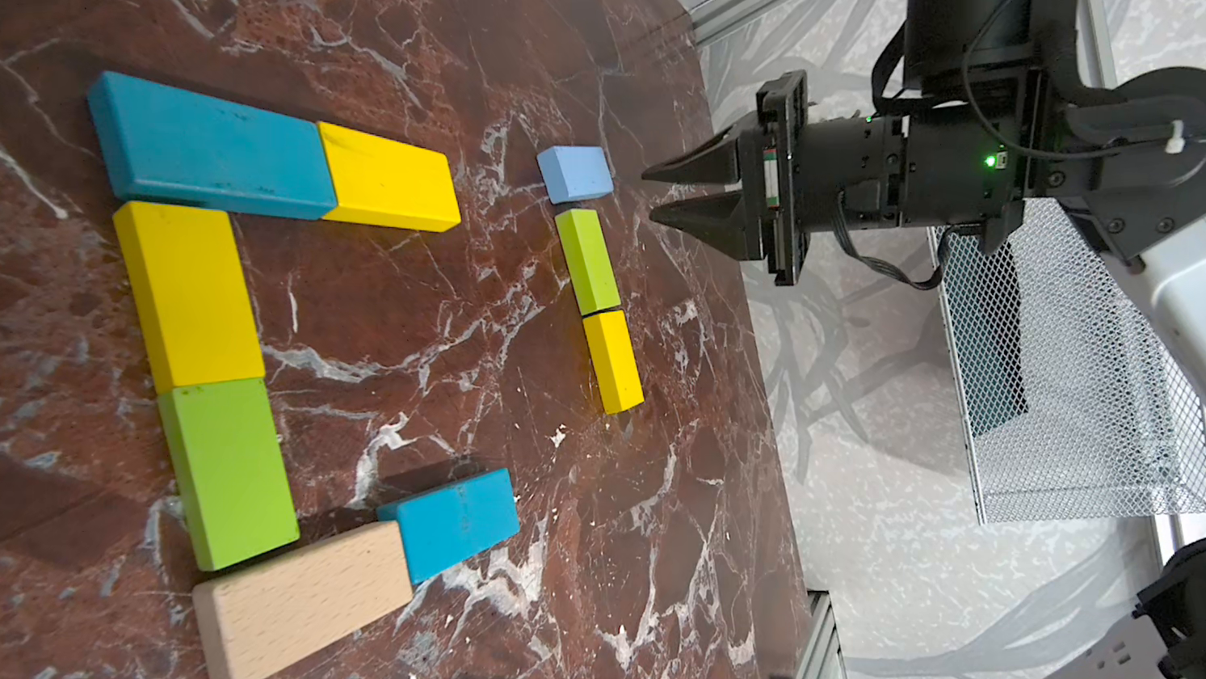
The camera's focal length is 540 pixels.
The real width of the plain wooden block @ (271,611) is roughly 3.0 centimetres.
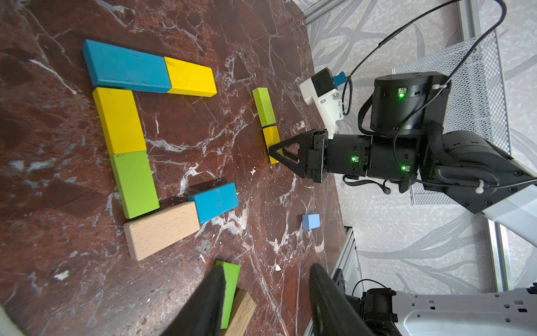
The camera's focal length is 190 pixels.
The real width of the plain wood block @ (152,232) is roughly 3.0 centimetres.
